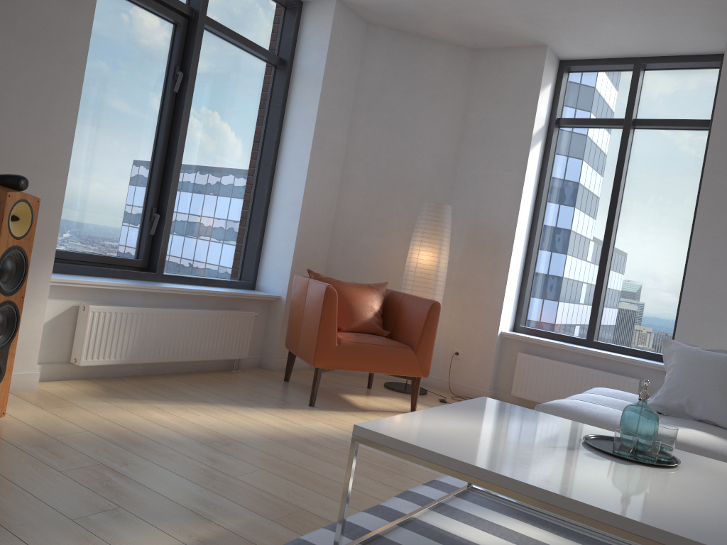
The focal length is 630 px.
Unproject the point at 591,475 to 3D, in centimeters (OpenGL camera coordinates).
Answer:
(68, -61, -189)

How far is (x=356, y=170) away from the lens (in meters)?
5.39

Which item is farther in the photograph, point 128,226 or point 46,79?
point 128,226

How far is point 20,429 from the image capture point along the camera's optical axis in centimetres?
273

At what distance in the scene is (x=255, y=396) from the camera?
13.4 feet

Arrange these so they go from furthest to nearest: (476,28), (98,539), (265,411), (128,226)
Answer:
(476,28)
(128,226)
(265,411)
(98,539)

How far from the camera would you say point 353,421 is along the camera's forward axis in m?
3.86

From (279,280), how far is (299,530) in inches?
118

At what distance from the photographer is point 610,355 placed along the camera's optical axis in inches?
188

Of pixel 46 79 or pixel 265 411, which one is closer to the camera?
pixel 46 79

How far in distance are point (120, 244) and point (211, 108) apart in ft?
4.08

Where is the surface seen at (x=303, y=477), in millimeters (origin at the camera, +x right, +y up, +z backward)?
(-260, -892, -2731)

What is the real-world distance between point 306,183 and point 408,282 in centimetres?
114

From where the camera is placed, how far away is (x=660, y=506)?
1700 mm

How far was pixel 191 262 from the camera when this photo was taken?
475 centimetres

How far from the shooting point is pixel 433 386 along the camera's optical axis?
18.0 feet

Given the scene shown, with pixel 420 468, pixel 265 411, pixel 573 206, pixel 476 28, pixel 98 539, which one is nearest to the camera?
pixel 98 539

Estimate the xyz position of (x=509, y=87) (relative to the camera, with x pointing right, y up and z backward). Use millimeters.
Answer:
(1239, 1571, -5349)

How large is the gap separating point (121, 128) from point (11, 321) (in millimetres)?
1781

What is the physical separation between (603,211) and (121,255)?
3823 mm

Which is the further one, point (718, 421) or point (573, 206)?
point (573, 206)

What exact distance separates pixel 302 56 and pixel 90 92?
1.83 m

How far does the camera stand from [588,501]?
64.5 inches
